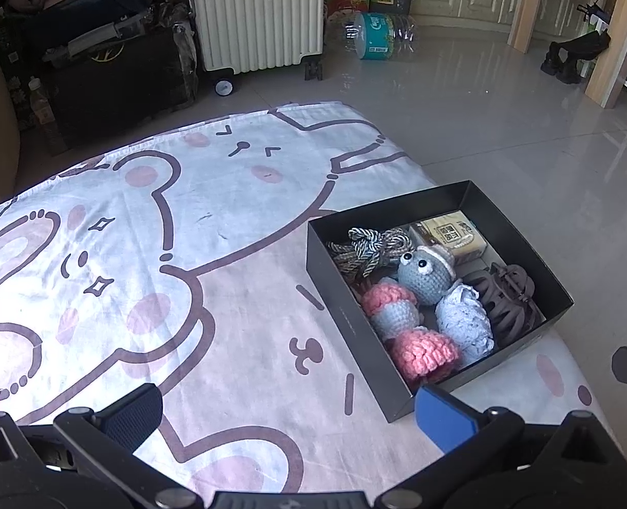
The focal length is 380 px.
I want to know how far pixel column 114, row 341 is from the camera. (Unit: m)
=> about 0.323 m
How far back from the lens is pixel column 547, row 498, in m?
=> about 0.050 m
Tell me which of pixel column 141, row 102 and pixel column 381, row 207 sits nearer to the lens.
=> pixel column 381, row 207
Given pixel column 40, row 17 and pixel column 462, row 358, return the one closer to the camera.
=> pixel column 462, row 358
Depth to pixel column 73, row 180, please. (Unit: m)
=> about 0.476 m
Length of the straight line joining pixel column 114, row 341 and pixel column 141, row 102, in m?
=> about 0.741 m
